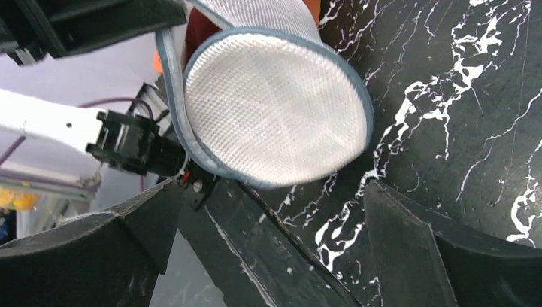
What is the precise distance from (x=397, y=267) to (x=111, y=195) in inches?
28.66

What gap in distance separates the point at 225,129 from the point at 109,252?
156mm

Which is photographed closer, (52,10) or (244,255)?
(52,10)

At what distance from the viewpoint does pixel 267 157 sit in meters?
0.248

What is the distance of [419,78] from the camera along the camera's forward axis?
33.1cm

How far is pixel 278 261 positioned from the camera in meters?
0.383

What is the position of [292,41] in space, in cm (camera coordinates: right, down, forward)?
(1.3, -6.8, 19.6)

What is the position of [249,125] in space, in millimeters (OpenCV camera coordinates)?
(-15, -20, 236)

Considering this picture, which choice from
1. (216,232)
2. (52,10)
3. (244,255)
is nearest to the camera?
(52,10)

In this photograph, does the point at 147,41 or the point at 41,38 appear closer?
the point at 41,38

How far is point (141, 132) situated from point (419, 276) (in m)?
0.446

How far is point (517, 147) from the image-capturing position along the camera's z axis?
0.841ft

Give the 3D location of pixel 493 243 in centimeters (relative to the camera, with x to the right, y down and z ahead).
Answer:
(5.0, 2.0, 7.1)

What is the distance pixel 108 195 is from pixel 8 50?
599mm

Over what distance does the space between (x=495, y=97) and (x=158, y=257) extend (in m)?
0.301

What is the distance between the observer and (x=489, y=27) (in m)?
0.299

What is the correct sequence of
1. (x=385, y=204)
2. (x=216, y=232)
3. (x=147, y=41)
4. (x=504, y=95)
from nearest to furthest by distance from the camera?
(x=385, y=204) < (x=504, y=95) < (x=216, y=232) < (x=147, y=41)

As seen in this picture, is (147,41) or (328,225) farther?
(147,41)

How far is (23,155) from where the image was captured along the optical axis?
703 millimetres

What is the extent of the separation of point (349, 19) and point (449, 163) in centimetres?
23.8

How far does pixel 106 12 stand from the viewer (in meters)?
0.209

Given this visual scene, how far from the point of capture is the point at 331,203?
35.7 cm

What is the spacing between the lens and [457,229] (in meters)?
0.083
